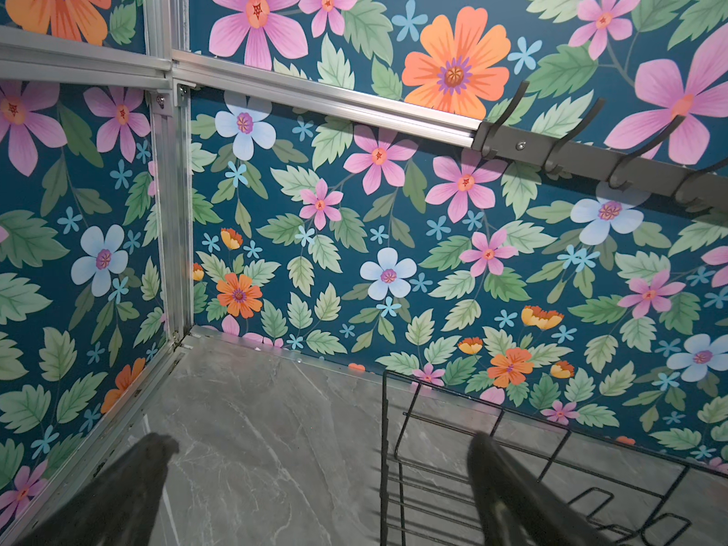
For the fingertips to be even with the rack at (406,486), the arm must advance 0.18 meters.
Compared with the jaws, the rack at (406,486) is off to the right.
